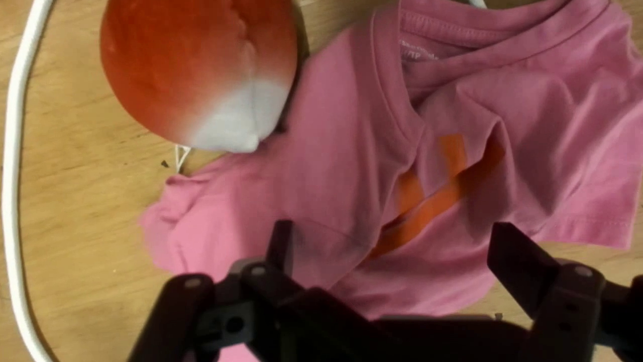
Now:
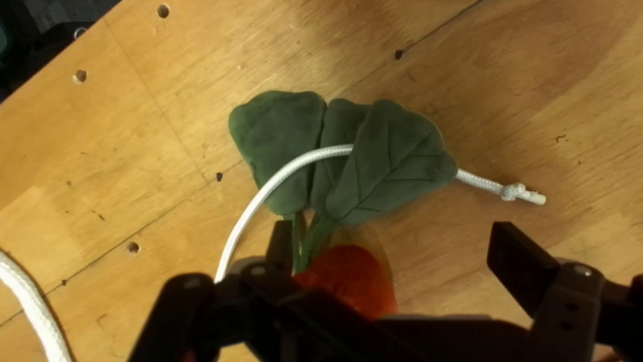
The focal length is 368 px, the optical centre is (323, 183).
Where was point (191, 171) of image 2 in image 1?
out of view
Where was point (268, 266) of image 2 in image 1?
on the gripper
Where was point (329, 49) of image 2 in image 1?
out of view
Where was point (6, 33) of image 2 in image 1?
out of view
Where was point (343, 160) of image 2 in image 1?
out of view
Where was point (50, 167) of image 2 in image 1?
out of view
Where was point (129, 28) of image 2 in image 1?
out of view
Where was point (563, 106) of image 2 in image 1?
out of view
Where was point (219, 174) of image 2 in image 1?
out of view
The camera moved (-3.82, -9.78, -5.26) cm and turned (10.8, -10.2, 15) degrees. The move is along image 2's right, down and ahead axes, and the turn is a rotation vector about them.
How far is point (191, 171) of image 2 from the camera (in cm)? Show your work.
Same point in image 1: out of view, so can't triangulate
Depth ≈ 26.5 cm
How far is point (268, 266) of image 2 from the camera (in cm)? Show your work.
Same point in image 1: it moves with the camera, so can't triangulate
Depth ≈ 11.8 cm
